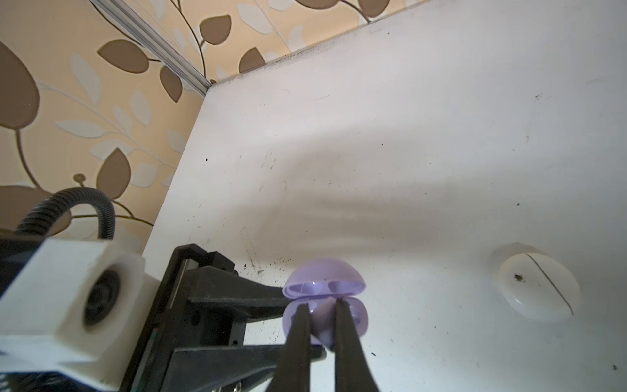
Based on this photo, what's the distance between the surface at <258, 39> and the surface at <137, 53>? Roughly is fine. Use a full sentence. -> A string stretched from the surface at <258, 39> to the surface at <137, 53> would measure 31 centimeters.
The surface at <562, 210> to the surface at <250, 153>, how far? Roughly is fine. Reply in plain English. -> Straight-line distance, the surface at <562, 210> to the surface at <250, 153>: 45 centimeters.
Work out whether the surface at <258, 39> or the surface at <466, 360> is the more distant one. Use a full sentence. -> Depth comparison of the surface at <258, 39> and the surface at <466, 360>: the farther is the surface at <258, 39>.
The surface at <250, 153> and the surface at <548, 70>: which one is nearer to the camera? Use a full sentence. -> In this photo, of the surface at <250, 153> and the surface at <548, 70>, the one closer to the camera is the surface at <548, 70>.
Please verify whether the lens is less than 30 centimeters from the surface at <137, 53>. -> no
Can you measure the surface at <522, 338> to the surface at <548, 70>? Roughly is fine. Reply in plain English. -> Straight-line distance, the surface at <522, 338> to the surface at <548, 70>: 27 centimeters.
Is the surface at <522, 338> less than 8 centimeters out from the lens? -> no
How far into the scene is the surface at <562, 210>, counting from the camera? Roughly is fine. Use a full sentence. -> The surface at <562, 210> appears at a camera distance of 20 centimeters.
